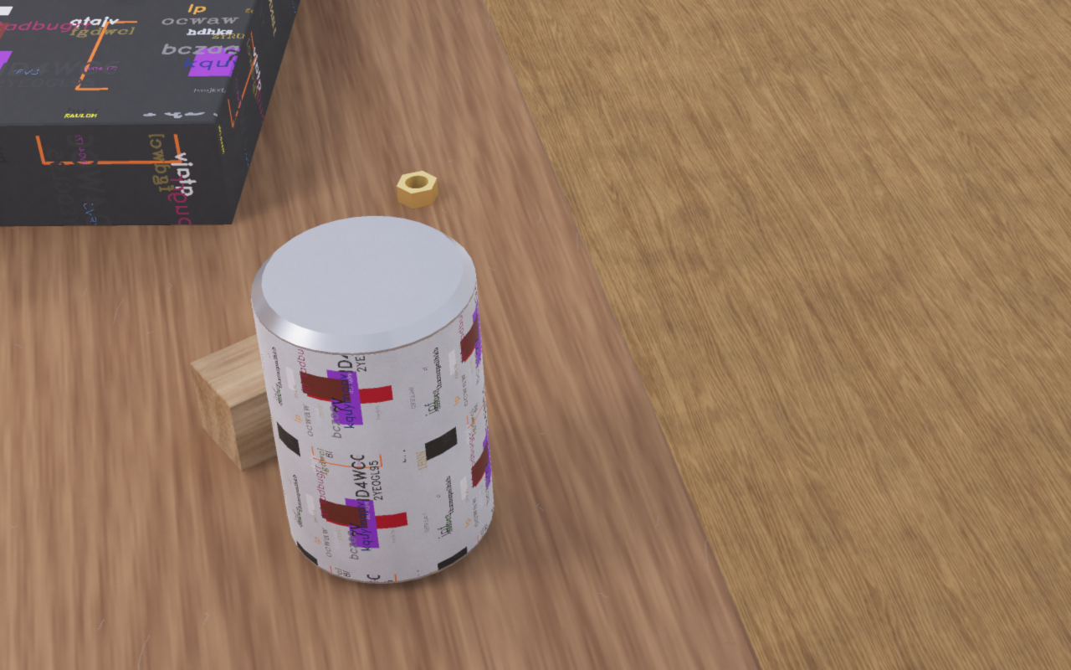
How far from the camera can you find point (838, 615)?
6.189ft

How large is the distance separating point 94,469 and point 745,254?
171.2 centimetres

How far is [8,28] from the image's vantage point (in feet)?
2.91

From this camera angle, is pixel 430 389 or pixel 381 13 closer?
pixel 430 389

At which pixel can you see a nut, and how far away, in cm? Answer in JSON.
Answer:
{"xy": [417, 189], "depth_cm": 84.6}

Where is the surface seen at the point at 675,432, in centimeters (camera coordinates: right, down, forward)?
(15.5, 10.8, 211.3)

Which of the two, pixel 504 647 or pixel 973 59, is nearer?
pixel 504 647

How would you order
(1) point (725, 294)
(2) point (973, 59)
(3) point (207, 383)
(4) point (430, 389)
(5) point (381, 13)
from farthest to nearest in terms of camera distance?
(2) point (973, 59) → (1) point (725, 294) → (5) point (381, 13) → (3) point (207, 383) → (4) point (430, 389)

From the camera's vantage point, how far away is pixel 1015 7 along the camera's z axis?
2.83 m

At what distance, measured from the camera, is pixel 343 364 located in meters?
0.60

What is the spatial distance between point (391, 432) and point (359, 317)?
0.133 ft

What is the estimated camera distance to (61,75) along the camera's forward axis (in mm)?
849

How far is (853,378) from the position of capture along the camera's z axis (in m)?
2.17

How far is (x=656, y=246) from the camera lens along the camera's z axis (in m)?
2.39

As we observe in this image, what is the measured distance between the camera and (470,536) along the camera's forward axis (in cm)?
66.8

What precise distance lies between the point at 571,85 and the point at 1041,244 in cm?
71.5

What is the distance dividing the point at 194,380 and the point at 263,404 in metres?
0.03

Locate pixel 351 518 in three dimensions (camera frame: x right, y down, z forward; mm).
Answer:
(-62, 62, 644)
